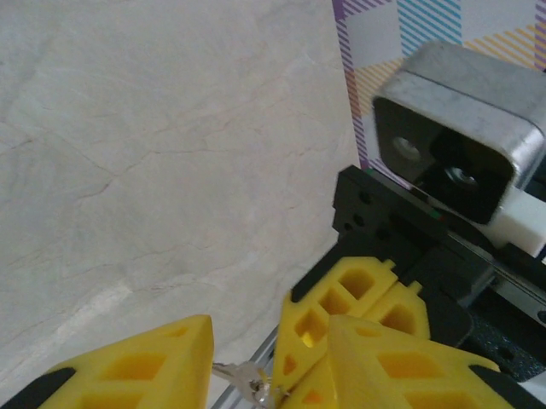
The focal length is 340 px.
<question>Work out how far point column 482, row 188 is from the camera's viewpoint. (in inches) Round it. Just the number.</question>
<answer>3</answer>
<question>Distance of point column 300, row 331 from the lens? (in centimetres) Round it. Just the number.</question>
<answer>12</answer>
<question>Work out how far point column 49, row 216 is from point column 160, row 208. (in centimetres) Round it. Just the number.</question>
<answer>8</answer>
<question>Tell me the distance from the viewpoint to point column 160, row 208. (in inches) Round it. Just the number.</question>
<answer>11</answer>
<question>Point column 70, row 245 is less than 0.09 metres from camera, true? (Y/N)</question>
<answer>N</answer>
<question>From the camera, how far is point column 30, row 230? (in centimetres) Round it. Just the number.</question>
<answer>20</answer>
